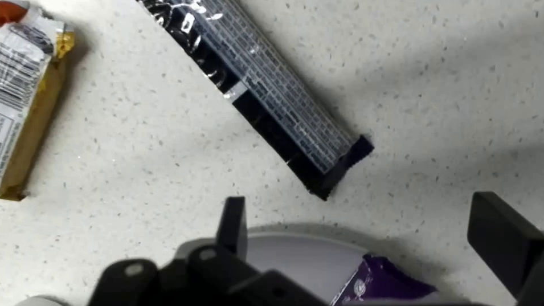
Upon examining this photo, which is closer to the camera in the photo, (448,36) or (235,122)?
(448,36)

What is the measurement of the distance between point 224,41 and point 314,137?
6.9cm

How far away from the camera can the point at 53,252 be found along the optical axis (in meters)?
0.291

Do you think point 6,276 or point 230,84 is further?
point 6,276

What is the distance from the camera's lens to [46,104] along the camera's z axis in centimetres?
24.3

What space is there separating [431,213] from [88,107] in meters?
0.221

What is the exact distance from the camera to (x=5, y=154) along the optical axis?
243 mm

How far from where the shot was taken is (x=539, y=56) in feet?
0.732

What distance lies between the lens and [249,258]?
0.891ft

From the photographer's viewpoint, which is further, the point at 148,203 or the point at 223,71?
the point at 148,203

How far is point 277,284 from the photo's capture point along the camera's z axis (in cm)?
9.2

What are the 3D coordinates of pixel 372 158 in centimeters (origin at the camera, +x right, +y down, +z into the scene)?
(6.0, 0.3, 24.9)

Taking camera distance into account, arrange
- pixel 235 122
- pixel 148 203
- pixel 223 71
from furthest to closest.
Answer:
pixel 148 203
pixel 235 122
pixel 223 71

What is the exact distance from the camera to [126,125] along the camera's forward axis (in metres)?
0.257

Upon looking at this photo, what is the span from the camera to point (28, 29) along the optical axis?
23.1 centimetres

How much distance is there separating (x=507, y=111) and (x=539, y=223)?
0.077 metres

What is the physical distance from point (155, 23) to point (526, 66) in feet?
0.674

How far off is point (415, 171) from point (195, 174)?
136 mm

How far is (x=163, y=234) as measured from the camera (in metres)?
0.279

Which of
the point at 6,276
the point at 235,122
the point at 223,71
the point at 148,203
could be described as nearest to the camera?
the point at 223,71

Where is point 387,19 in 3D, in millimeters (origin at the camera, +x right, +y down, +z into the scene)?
(62, -72, 224)

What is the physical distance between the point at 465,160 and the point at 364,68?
8.3 cm

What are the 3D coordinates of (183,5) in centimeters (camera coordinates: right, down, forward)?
(-4.5, -7.5, 21.4)
